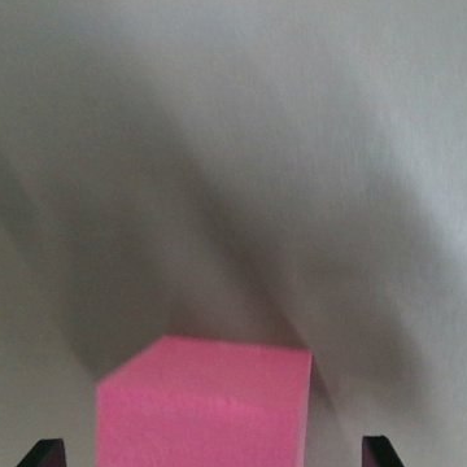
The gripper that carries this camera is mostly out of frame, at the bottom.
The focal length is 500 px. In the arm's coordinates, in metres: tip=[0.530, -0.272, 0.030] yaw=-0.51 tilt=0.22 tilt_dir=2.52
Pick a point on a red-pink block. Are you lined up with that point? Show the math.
Red-pink block: at (200, 458)
Where the gripper would land: (215, 446)
Gap right in the picture ≈ 0.003 m
Gap up in the picture ≈ 0.009 m (measured in the arm's xy plane; from this camera angle, the point appears below the landing spot)
Picture right, in the arm's axes = (cos(yaw), sin(yaw)) = (cos(-0.51), sin(-0.51)) = (0.873, -0.488)
Picture up, in the arm's axes = (-sin(yaw), cos(yaw)) = (0.488, 0.873)
Move = gap right * picture right + gap up * picture up = 0.003 * (0.873, -0.488) + 0.009 * (0.488, 0.873) = (0.007, 0.006) m
Target = tip + move = (0.530, -0.272) + (0.007, 0.006) = (0.537, -0.266) m
Distance to move = sqrt(0.007^2 + 0.006^2) = 0.009 m
Lined up (within 0.02 m)? 0.009 < 0.02, so yes
